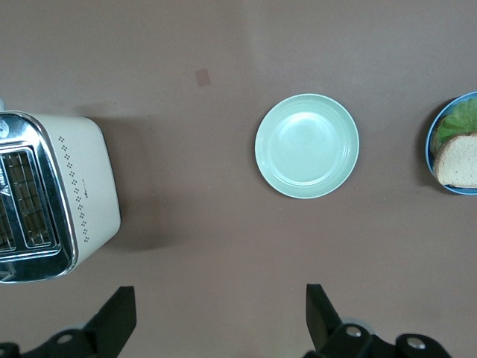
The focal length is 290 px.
Query: Of the toaster at [60, 208] and the pale mint-green plate at [307, 142], which lies nearer to the camera?
Result: the toaster
Query: Grasp planning: width of the pale mint-green plate at [307, 142]?
Result: 200 mm
